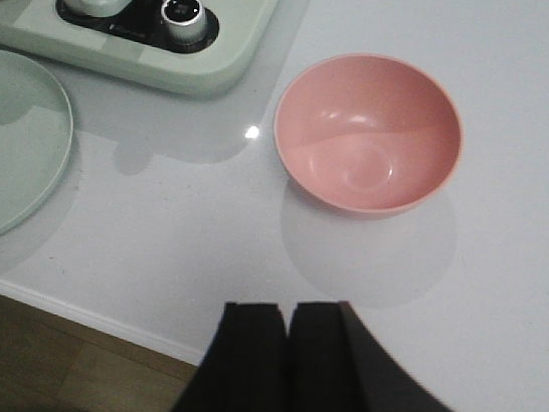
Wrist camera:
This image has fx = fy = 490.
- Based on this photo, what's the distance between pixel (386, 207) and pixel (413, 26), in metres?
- Approximately 0.203 m
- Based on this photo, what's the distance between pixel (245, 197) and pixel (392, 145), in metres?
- Approximately 0.124 m
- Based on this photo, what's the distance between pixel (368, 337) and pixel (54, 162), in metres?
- Approximately 0.363 m
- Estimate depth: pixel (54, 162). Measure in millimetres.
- Approximately 398 mm
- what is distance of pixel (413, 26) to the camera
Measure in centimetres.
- Approximately 46.9 cm
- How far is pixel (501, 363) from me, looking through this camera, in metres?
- Approximately 0.342 m
